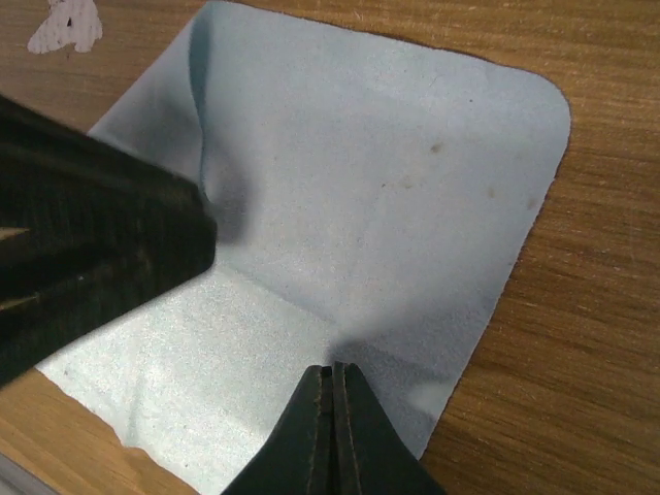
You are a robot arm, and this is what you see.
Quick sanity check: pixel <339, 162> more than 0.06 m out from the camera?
yes
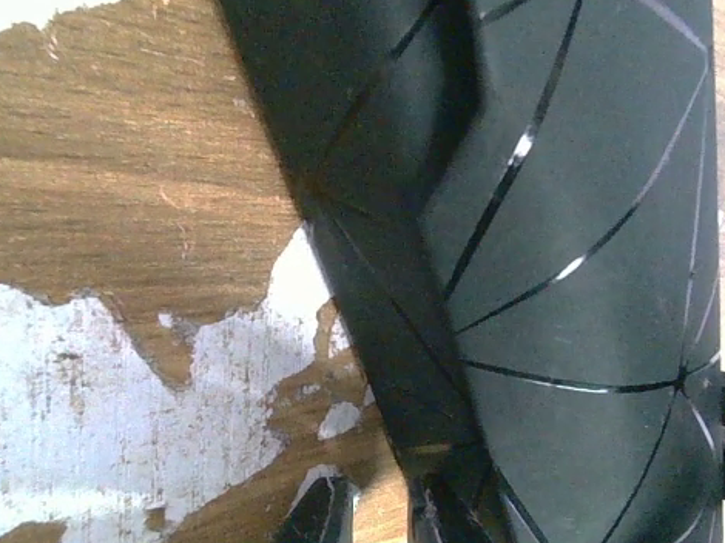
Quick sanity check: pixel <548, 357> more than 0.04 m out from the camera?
yes
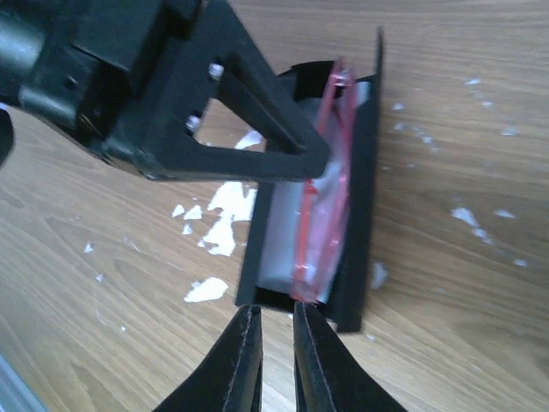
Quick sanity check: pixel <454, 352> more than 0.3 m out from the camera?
no
